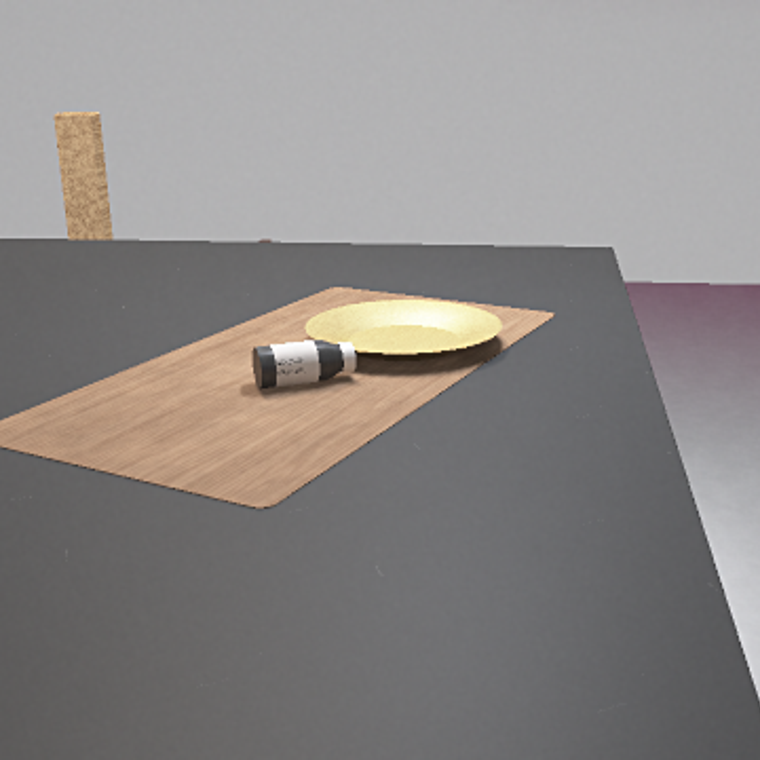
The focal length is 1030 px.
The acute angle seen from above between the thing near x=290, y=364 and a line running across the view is 19°.
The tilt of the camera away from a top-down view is 71°.
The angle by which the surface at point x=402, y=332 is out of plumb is 89°.
